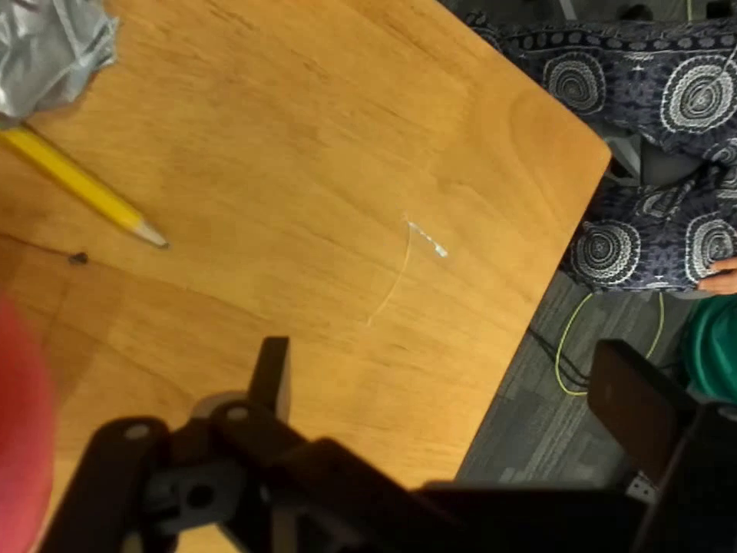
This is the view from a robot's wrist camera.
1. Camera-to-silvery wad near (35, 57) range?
Measured from the camera, the silvery wad near (35, 57) is 15 centimetres away.
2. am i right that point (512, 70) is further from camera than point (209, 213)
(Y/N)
Y
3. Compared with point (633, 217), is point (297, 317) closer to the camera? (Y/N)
Y
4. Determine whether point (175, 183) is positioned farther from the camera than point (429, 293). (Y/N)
N
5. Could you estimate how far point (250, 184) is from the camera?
Point (250, 184) appears at a camera distance of 21 centimetres.
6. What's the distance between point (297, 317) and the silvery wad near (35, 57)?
The estimated distance from the silvery wad near (35, 57) to point (297, 317) is 13 centimetres.
